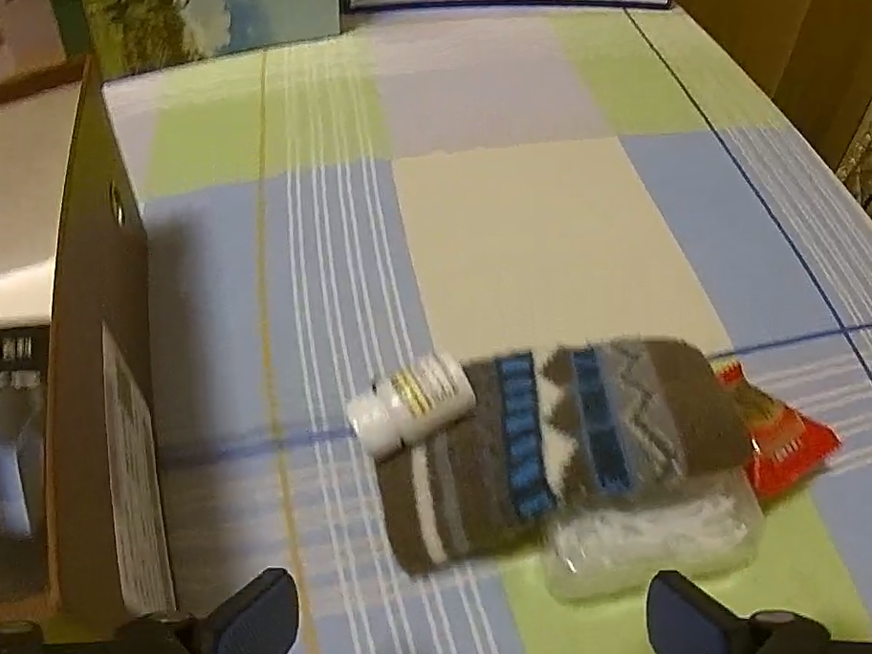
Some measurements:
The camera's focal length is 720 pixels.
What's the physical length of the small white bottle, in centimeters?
A ruler laid along the small white bottle would read about 4.7 centimeters.

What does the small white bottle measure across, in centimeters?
The span of the small white bottle from edge to edge is 2.6 centimeters.

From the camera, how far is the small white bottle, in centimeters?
The distance from the camera to the small white bottle is 26.4 centimeters.

